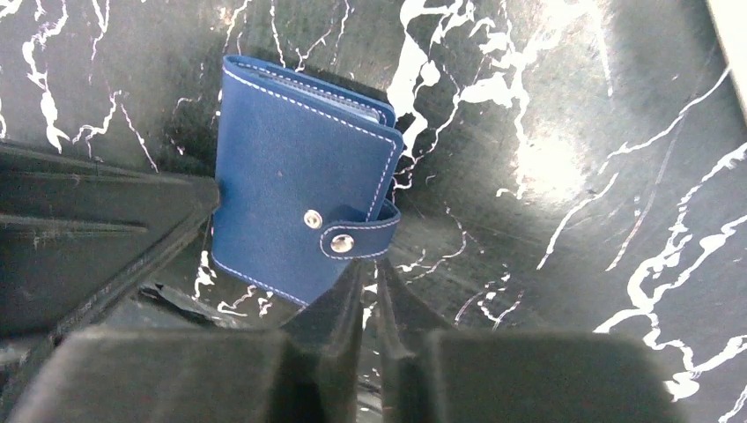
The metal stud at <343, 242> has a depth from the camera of 158 millimetres.
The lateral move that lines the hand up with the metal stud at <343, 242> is 4 millimetres left.
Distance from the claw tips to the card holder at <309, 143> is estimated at 49 millimetres.
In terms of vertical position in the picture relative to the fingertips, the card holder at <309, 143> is further up.
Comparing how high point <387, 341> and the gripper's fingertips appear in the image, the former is lower.
